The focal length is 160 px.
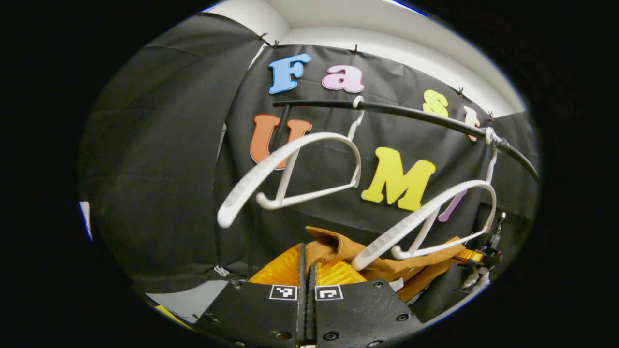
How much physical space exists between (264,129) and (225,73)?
0.438m

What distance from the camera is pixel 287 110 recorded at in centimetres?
29.7

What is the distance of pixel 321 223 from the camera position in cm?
71.4

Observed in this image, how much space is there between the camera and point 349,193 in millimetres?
673

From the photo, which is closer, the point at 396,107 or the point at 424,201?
the point at 396,107

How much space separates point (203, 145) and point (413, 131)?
0.999 meters

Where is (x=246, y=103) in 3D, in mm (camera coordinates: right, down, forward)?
(-345, -437, 683)

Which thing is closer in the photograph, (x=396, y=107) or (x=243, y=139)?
(x=396, y=107)

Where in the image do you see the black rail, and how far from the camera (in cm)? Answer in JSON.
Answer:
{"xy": [411, 114], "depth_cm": 16.2}

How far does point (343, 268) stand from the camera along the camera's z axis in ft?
0.306

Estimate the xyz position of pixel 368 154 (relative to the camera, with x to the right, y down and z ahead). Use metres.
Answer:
(0.241, -0.109, 0.641)

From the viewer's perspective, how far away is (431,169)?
1.894 ft

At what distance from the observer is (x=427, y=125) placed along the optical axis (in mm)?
561

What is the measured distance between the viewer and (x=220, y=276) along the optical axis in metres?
0.774

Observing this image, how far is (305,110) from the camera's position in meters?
0.665

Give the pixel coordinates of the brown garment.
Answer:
(339, 249)

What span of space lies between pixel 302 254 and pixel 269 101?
0.799 m

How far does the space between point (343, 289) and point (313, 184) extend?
2.103 ft

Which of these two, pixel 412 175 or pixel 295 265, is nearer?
pixel 295 265
